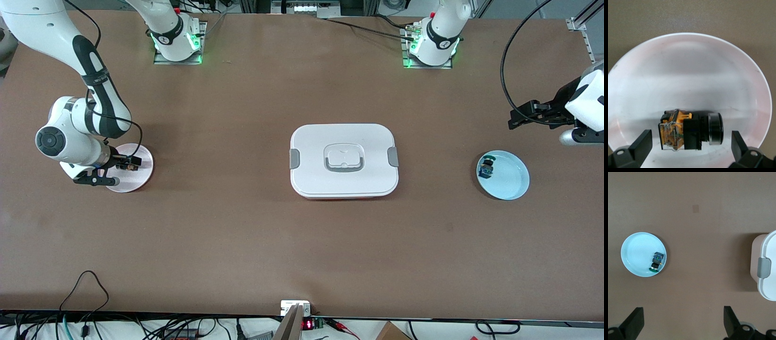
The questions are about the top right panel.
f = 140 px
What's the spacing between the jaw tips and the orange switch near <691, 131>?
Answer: 3.7 centimeters
